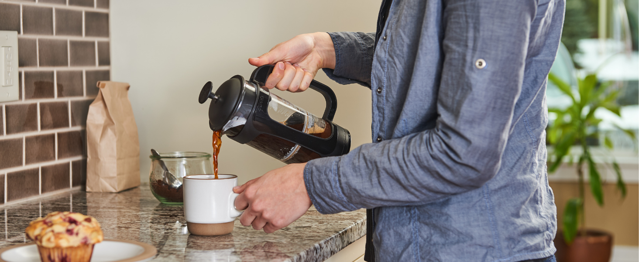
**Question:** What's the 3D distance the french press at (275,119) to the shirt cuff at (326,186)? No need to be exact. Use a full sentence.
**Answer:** The estimated distance from the shirt cuff at (326,186) to the french press at (275,119) is 0.16 metres.

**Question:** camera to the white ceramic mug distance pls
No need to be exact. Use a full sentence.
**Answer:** Measured from the camera, the white ceramic mug is 1.01 metres away.

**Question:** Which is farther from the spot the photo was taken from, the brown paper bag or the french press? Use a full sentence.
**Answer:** Depth comparison of the brown paper bag and the french press: the farther is the brown paper bag.

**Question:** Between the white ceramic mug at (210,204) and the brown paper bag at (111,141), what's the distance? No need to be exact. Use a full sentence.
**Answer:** A string stretched from the white ceramic mug at (210,204) to the brown paper bag at (111,141) would measure 0.46 metres.

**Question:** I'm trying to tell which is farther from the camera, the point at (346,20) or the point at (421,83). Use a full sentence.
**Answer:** Comparing the point at (421,83) and the point at (346,20), the more distant object is the point at (346,20).

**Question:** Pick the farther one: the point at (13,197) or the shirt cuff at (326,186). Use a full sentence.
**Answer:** In this photo, of the point at (13,197) and the shirt cuff at (326,186), the more distant one is the point at (13,197).

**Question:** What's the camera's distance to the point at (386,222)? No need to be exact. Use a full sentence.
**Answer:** The point at (386,222) lies at roughly 0.94 metres from the camera.

